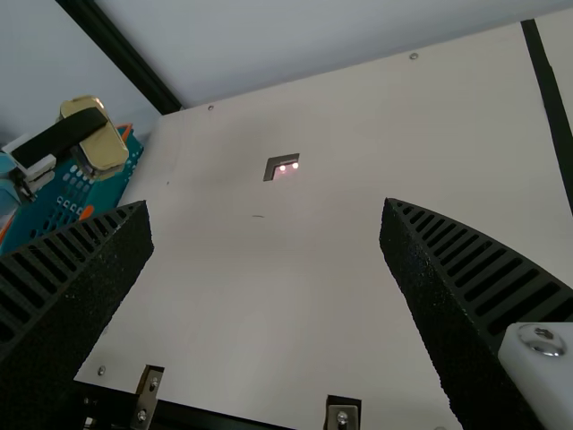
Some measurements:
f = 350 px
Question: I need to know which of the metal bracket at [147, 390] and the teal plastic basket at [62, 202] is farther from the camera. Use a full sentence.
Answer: Between the metal bracket at [147, 390] and the teal plastic basket at [62, 202], the one lying at greater depth is the teal plastic basket.

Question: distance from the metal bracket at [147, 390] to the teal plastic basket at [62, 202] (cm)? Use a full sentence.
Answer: From the metal bracket at [147, 390] to the teal plastic basket at [62, 202] it is 60.9 cm.

